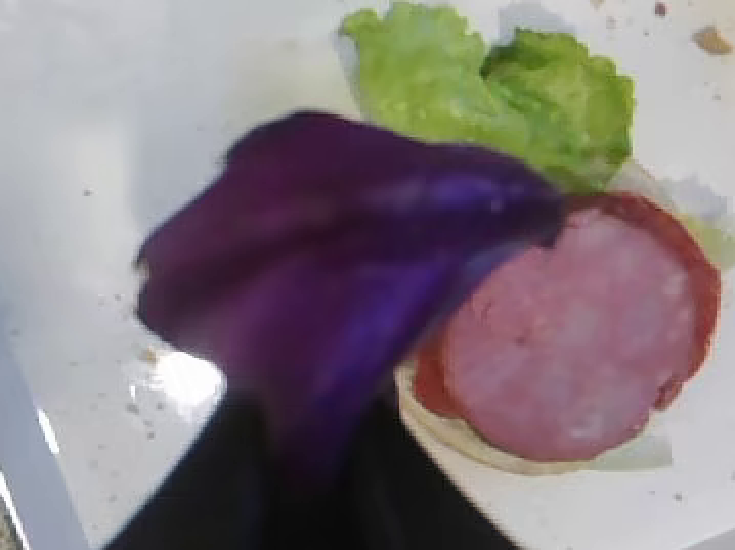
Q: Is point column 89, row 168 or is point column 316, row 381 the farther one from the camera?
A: Point column 89, row 168.
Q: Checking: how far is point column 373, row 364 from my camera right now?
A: 0.109 metres.
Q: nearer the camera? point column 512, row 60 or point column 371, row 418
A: Point column 371, row 418.
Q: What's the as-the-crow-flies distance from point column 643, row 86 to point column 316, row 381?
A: 0.195 metres.
